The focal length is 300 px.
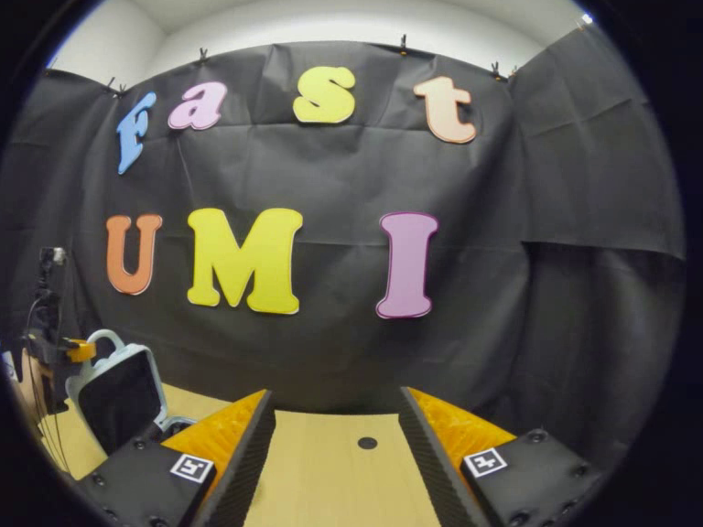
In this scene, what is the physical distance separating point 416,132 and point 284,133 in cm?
40.2

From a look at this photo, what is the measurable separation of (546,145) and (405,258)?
67.2 cm

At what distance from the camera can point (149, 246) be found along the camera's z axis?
0.845 metres

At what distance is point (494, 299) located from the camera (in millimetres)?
857

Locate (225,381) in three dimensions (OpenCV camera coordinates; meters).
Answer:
(-0.402, 0.425, 0.839)

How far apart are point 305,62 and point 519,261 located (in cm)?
103.9

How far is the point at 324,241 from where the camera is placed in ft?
2.656

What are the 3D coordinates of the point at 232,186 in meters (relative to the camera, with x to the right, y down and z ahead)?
(-0.347, -0.268, 0.820)

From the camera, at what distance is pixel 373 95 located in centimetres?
83.3

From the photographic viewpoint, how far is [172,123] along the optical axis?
31.99 inches

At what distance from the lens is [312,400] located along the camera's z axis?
32.82 inches

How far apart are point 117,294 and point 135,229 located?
0.291 metres

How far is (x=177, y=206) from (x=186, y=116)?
0.376 metres

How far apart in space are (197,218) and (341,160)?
0.470 metres

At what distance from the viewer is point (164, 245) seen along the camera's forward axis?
844 millimetres

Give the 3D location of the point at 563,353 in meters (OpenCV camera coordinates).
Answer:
(0.663, 0.291, 0.720)

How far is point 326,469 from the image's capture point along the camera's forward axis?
58.9cm

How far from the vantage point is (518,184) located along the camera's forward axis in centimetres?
88.0
